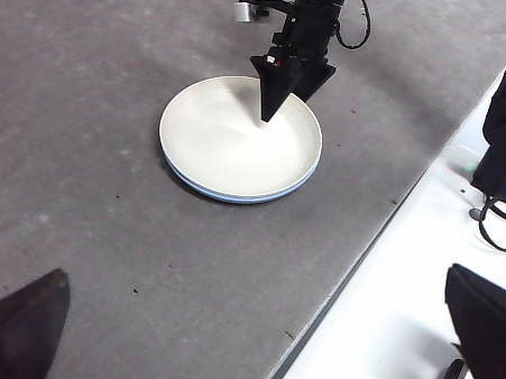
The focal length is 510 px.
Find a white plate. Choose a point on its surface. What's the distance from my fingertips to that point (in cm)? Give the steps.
Where the fingertips would meet: pixel (264, 281), depth ≈ 12.3 cm
White plate: pixel (235, 157), depth ≈ 63.0 cm
Ahead = object depth − fingertip depth = 63.0 − 12.3 = 50.7 cm
Right of the fingertips ≈ -3.2 cm
Down from the fingertips ≈ -3.1 cm
Straight-line distance = √(ahead² + right² + down²) = √(50.7² + (-3.2)² + (-3.1)²) = 50.9 cm
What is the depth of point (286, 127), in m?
0.672
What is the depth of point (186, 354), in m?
0.474
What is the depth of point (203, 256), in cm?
54.4
